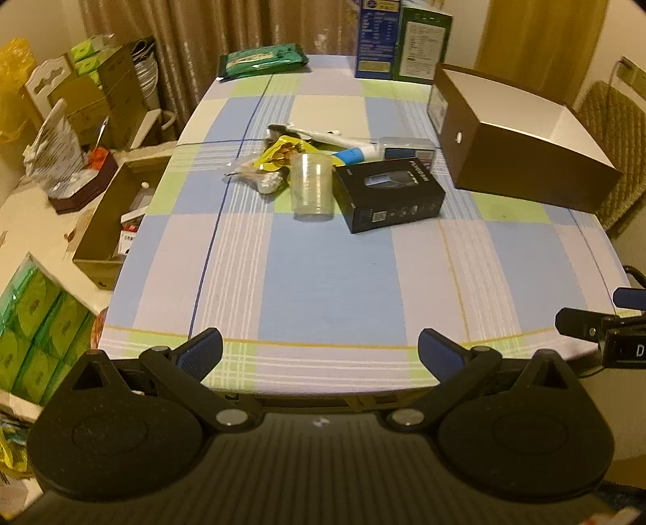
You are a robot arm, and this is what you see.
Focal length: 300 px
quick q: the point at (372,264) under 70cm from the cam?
yes
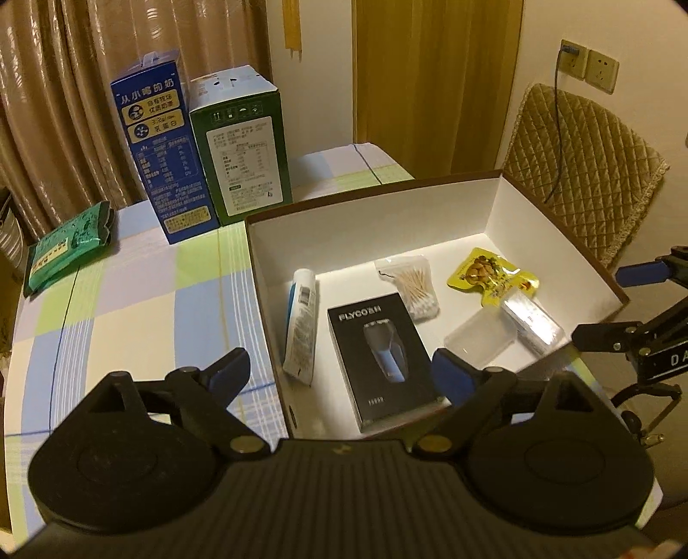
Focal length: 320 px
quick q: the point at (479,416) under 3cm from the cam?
no
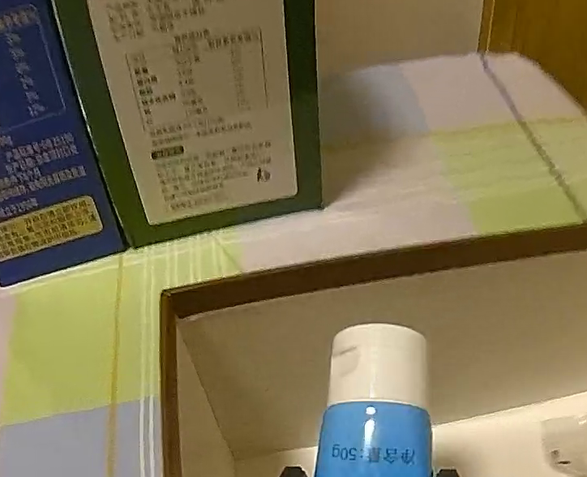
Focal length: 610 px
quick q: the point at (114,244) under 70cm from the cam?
yes
